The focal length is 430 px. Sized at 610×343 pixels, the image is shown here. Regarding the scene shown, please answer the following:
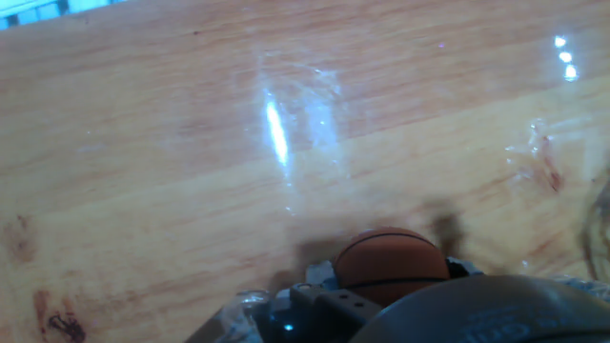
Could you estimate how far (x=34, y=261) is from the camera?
373 millimetres

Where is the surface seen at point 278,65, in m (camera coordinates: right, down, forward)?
(-0.029, -0.097, 0.382)

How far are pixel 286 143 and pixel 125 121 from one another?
0.141m

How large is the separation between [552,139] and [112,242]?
15.69 inches

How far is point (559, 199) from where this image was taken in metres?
0.388

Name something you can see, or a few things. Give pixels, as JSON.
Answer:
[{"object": "basketball", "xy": [391, 257]}]

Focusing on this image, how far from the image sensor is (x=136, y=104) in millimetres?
378

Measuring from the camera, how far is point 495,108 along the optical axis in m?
0.387

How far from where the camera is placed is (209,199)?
14.90 inches

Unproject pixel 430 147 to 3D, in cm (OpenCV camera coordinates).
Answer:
(10.6, -2.4, 38.5)

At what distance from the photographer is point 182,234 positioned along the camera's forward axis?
14.86 inches

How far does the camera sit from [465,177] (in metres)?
0.386

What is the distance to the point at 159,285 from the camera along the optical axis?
1.235 feet

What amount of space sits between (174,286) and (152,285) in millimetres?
20

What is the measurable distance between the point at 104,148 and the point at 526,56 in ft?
1.253
